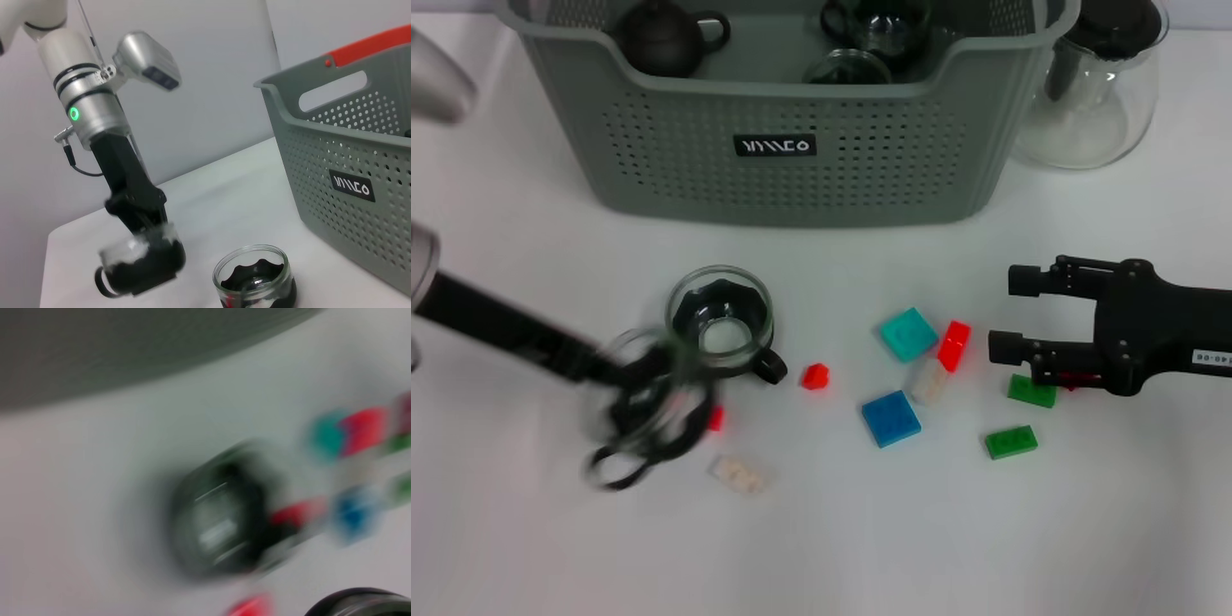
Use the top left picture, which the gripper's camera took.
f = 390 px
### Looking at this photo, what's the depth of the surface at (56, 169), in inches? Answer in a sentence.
In camera coordinates, the surface at (56, 169) has a depth of 31.8 inches.

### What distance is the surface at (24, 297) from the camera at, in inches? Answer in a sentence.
The camera sees the surface at (24, 297) at a depth of 33.3 inches.

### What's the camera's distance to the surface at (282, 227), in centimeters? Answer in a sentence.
The camera is separated from the surface at (282, 227) by 52.9 centimeters.

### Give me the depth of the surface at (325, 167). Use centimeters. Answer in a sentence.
The camera sees the surface at (325, 167) at a depth of 38.2 centimeters.

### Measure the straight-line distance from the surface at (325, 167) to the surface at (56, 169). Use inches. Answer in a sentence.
The segment joining the surface at (325, 167) and the surface at (56, 169) has a length of 23.8 inches.

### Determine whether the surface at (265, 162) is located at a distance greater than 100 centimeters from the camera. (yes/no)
No

